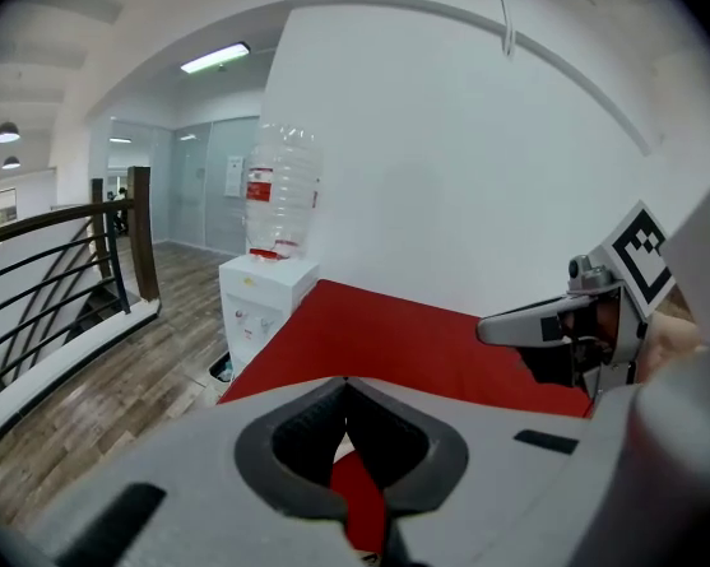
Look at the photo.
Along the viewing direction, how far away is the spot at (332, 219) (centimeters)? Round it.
approx. 77 centimeters

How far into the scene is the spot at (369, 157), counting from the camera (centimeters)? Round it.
approx. 67 centimeters

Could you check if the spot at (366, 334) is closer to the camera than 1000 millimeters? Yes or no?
yes

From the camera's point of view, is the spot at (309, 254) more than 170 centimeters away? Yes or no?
no

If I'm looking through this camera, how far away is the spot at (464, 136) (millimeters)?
approx. 598 millimeters

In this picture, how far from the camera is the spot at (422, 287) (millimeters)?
approx. 823 millimeters

